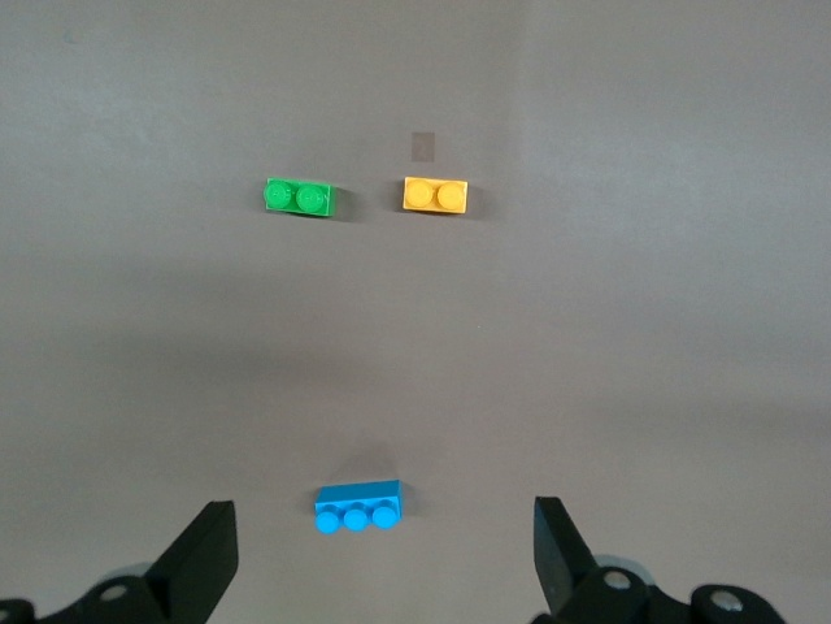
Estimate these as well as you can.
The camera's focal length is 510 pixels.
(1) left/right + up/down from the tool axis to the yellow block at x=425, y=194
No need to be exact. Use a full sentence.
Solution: Relative to where the gripper currently aims, the yellow block at x=425, y=194 lies 0.02 m right and 0.15 m up.
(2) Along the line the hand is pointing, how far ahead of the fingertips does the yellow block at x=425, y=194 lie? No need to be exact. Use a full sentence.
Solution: For the fingertips to be even with the yellow block at x=425, y=194, the arm must advance 0.34 m.
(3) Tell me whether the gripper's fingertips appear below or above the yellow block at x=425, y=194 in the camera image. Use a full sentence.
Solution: The gripper's fingertips appear below the yellow block at x=425, y=194 in the camera image.
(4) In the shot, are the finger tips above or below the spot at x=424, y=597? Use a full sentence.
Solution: The finger tips appear above the spot at x=424, y=597 in the shot.
